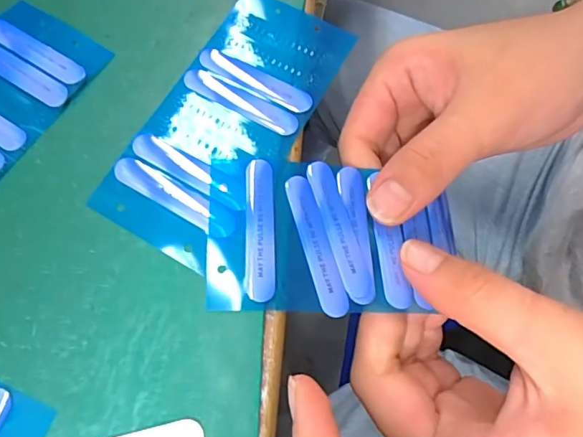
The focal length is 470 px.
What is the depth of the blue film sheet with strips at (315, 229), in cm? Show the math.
Edges: (207, 238), (453, 252)
Actual span ≈ 8.9 cm
Apparent span = √((453 − 207)² + (252 − 238)²) = 246 px
Depth = focal length × actual span ÷ apparent span = 470 × 8.9 ÷ 246 = 17.0 cm
